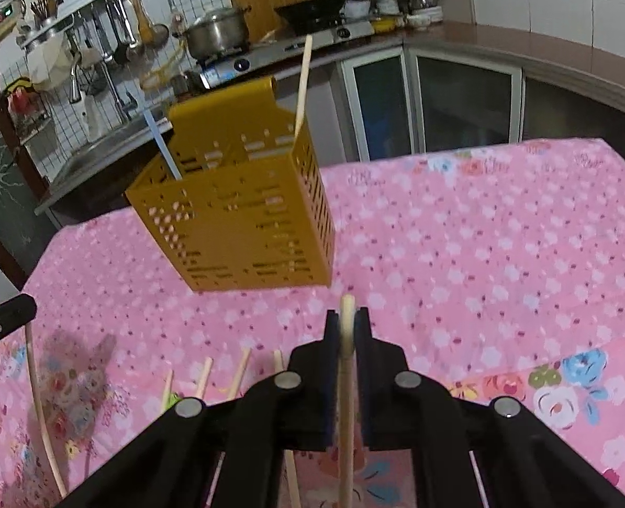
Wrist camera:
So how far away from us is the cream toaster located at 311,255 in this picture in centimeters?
No cream toaster in view, so I can't say.
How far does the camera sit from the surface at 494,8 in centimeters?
The surface at 494,8 sits about 103.6cm away.
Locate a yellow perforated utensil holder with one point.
239,219
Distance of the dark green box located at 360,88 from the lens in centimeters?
This image doesn't seem to have a dark green box in it.
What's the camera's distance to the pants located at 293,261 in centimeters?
I can't see the pants here.
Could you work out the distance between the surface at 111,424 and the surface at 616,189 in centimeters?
It comes to 61.0cm.
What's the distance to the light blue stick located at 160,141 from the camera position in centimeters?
Roughly 27.9cm.
